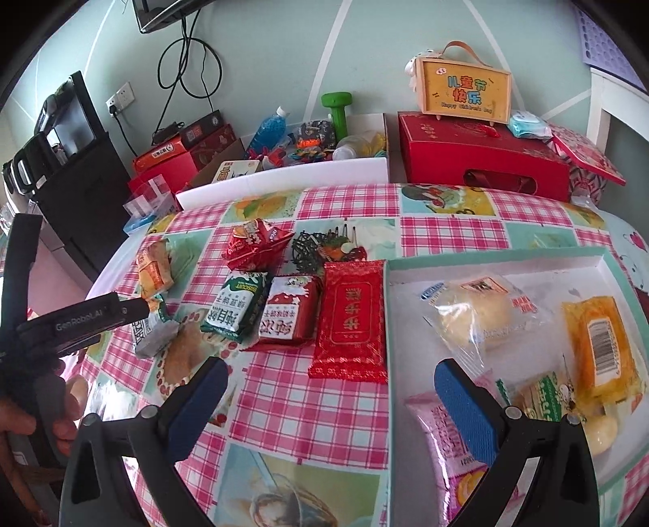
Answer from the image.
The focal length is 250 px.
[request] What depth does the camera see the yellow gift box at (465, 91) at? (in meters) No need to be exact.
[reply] About 0.33 meters.
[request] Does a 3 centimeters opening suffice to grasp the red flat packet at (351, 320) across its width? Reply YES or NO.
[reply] NO.
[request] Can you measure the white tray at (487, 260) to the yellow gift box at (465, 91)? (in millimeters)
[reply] About 418 millimeters.
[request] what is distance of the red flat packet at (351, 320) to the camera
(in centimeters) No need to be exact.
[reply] About 20 centimeters.
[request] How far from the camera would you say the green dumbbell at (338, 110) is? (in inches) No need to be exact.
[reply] About 19 inches.
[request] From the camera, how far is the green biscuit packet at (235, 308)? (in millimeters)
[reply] About 211 millimeters.
